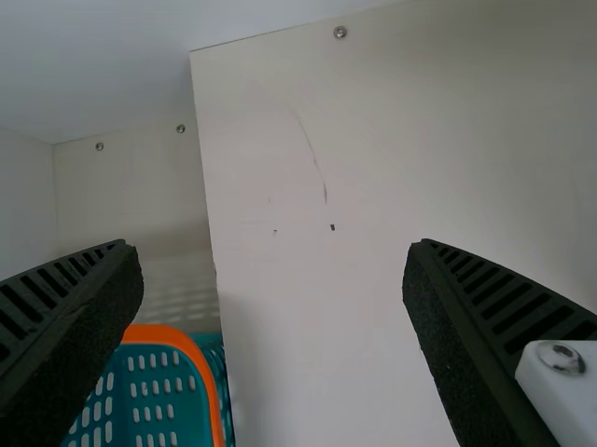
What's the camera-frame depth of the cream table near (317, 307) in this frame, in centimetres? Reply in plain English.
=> The distance from the camera to the cream table near (317, 307) is 36.0 centimetres.
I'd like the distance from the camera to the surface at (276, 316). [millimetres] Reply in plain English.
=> The camera is separated from the surface at (276, 316) by 365 millimetres.
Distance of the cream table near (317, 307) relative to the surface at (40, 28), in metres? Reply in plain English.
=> As the crow flies, the surface at (40, 28) to the cream table near (317, 307) is 0.375 metres.
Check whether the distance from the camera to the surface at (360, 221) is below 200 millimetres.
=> No
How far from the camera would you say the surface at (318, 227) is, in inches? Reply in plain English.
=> In this image, the depth of the surface at (318, 227) is roughly 14.5 inches.
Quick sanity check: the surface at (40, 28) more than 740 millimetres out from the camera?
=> No
